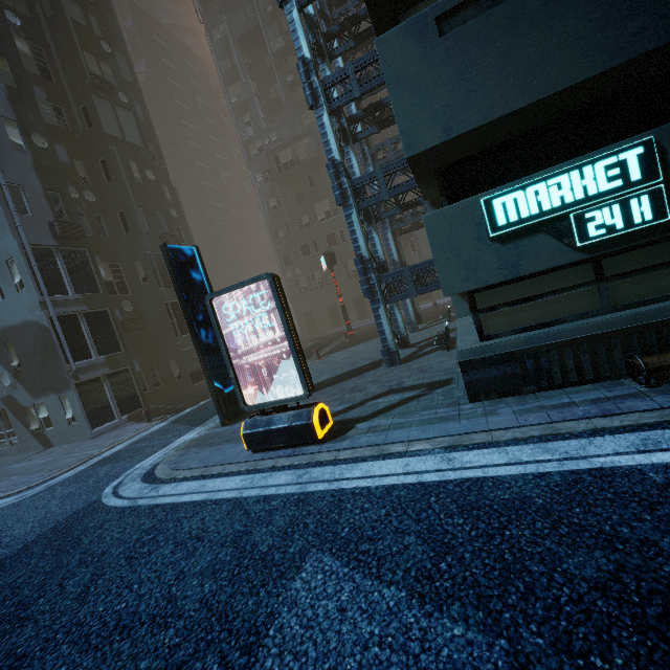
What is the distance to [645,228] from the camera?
4926 mm

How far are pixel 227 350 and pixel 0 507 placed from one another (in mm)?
7944

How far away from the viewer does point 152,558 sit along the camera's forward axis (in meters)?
4.45

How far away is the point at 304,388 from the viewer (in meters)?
6.48

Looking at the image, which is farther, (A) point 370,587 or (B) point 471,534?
(B) point 471,534

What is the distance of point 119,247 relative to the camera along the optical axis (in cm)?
1948

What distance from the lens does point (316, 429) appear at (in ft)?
20.8

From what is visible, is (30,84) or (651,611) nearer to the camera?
(651,611)

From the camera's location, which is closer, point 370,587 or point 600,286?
point 370,587

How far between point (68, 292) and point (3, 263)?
95.0 inches

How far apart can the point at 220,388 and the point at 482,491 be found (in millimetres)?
7873

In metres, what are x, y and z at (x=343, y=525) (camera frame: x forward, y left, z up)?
(3.96, -0.11, -2.24)

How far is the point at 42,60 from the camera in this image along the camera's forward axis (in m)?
18.1

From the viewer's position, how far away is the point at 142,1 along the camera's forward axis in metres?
58.1

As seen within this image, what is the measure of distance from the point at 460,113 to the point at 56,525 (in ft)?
34.4

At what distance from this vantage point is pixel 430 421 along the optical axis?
19.4 ft

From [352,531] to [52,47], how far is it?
27474mm

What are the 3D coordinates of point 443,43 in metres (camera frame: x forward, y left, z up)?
(5.32, -1.72, 4.63)

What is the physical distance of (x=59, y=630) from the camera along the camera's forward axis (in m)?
3.65

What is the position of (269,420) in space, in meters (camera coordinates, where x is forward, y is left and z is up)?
(6.77, 1.32, -1.73)

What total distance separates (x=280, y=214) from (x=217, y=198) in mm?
23567

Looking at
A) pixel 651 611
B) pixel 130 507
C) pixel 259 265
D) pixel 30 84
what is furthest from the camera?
pixel 259 265

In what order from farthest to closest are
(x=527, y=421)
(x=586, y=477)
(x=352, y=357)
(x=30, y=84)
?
(x=30, y=84) > (x=352, y=357) > (x=527, y=421) > (x=586, y=477)
